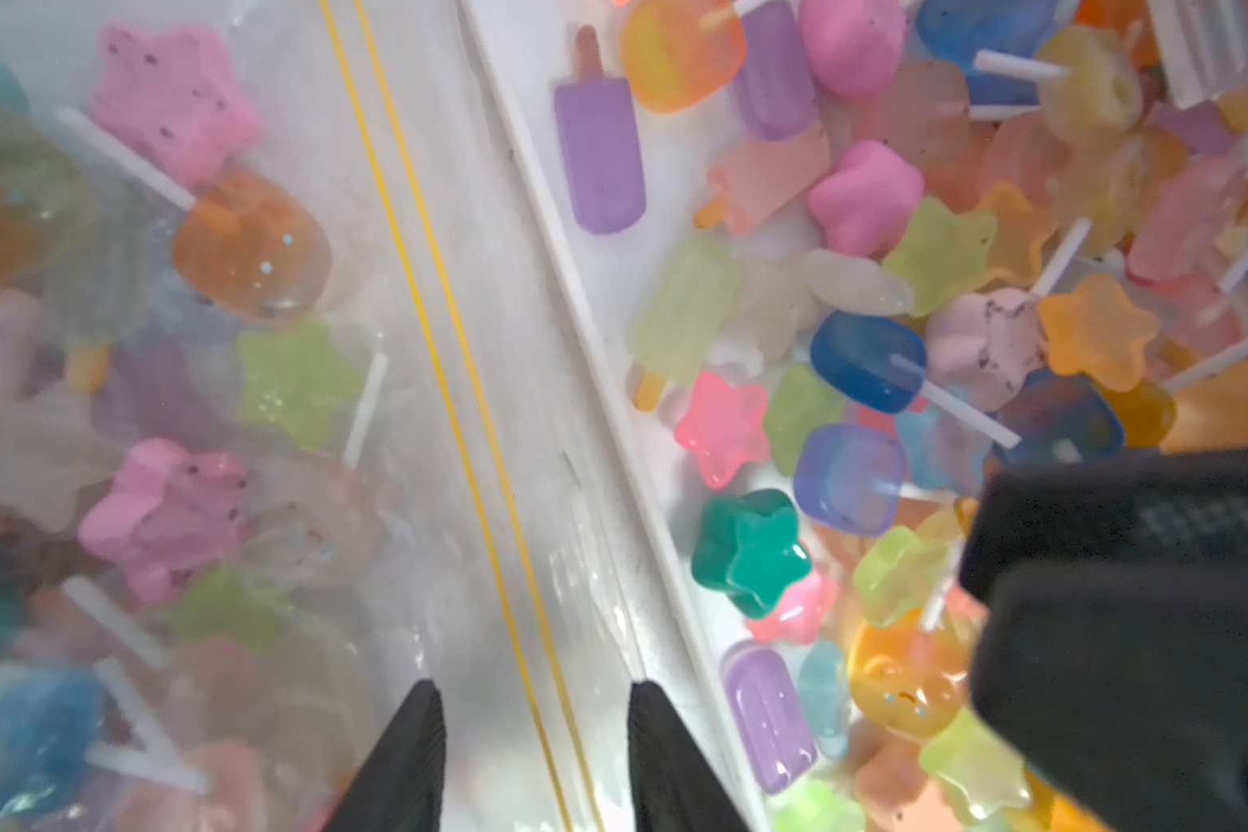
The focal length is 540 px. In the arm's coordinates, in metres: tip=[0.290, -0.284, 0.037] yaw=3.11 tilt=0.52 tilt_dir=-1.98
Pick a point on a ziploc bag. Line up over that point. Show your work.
Ziploc bag: at (136, 538)
Where the gripper would land: (529, 665)
Gap right in the picture: about -0.065 m
Gap up in the picture: about 0.031 m
Picture right, in the arm's axes = (cos(yaw), sin(yaw)) = (cos(3.11), sin(3.11)) = (-1.000, 0.032)
Picture up, in the arm's axes = (-sin(yaw), cos(yaw)) = (-0.032, -1.000)
Move = gap right * picture right + gap up * picture up = -0.065 * (-1.000, 0.032) + 0.031 * (-0.032, -1.000) = (0.064, -0.033) m
Goal = tip + move = (0.290, -0.284) + (0.064, -0.033) = (0.354, -0.317) m
Length of the move = sqrt(0.064^2 + (-0.033)^2) = 0.072 m
Already lined up (within 0.02 m)? 0.072 >= 0.02, so no
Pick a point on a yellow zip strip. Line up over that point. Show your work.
Yellow zip strip: at (324, 13)
Where the gripper would land: (529, 665)
Gap right in the picture: about -0.039 m
Gap up in the picture: about 0.119 m
Picture right, in the arm's axes = (cos(yaw), sin(yaw)) = (cos(3.11), sin(3.11)) = (-1.000, 0.032)
Picture up, in the arm's axes = (-sin(yaw), cos(yaw)) = (-0.032, -1.000)
Move = gap right * picture right + gap up * picture up = -0.039 * (-1.000, 0.032) + 0.119 * (-0.032, -1.000) = (0.035, -0.120) m
Goal = tip + move = (0.290, -0.284) + (0.035, -0.120) = (0.325, -0.404) m
Length of the move = sqrt(0.035^2 + (-0.120)^2) = 0.125 m
Already lined up (within 0.02 m)? 0.125 >= 0.02, so no
